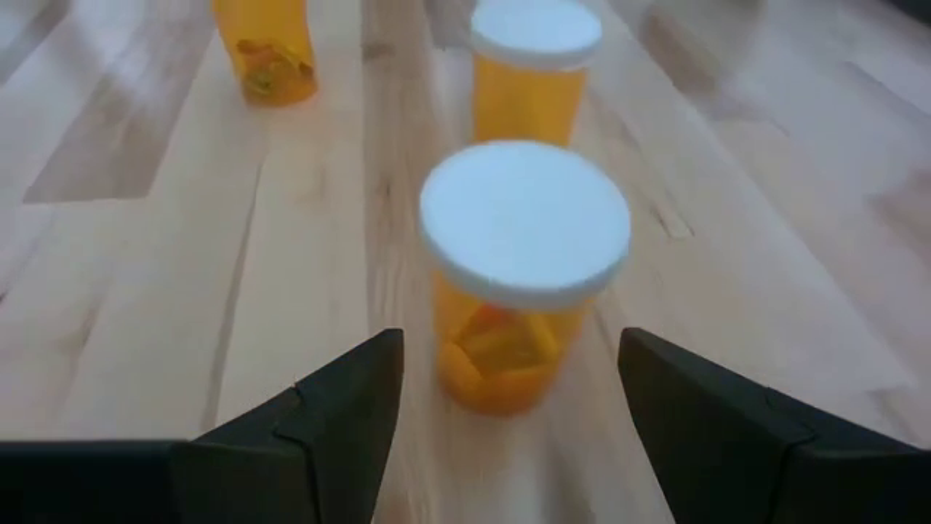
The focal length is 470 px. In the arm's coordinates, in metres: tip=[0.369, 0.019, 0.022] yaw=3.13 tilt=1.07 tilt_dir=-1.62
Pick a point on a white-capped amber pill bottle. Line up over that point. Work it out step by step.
White-capped amber pill bottle: pixel (525, 217)
Where the gripper would land: (512, 345)
Error right in the image ≈ 0.001 m
Error up in the image ≈ 0.016 m
Image right, in the arm's axes = (cos(yaw), sin(yaw)) = (cos(3.13), sin(3.13)) = (-1.000, 0.012)
Image up, in the arm's axes = (-sin(yaw), cos(yaw)) = (-0.012, -1.000)
Move = error right × image right + error up × image up = 0.001 × (-1.000, 0.012) + 0.016 × (-0.012, -1.000) = (-0.001, -0.016) m
Goal = tip + move = (0.369, 0.019) + (-0.001, -0.016) = (0.368, 0.003) m
Distance to move = √((-0.001)² + (-0.016)²) = 0.016 m
Lined up to begin with (within 0.02 m)? 0.016 < 0.02, so yes
